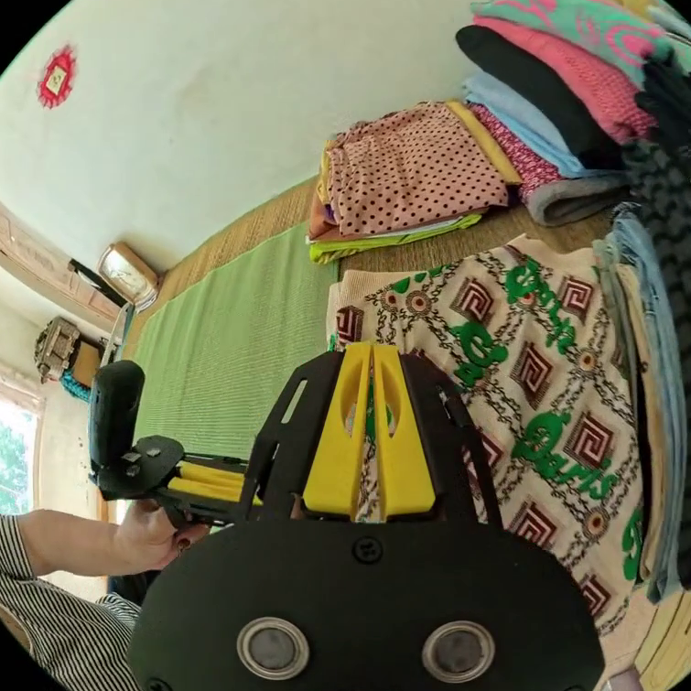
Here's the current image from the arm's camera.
Please tell me the depth of pixel <316, 510> as seen from the camera.
[A] 2 inches [B] 5 inches [C] 9 inches
Answer:
[A] 2 inches
Along the viewing direction, how far away is pixel <546, 200>?
[A] 9 inches [B] 15 inches
Answer:
[A] 9 inches
What's the depth of pixel <328, 271> in this frame?
[A] 11 inches [B] 18 inches
Answer:
[B] 18 inches
distance from camera to pixel <273, 186>?
[A] 28 inches [B] 58 inches [C] 6 inches [D] 13 inches
Answer:
[A] 28 inches
Work out which of pixel <317, 513> and pixel <375, 144> is closer to the camera.
[A] pixel <375, 144> [B] pixel <317, 513>
Answer:
[B] pixel <317, 513>
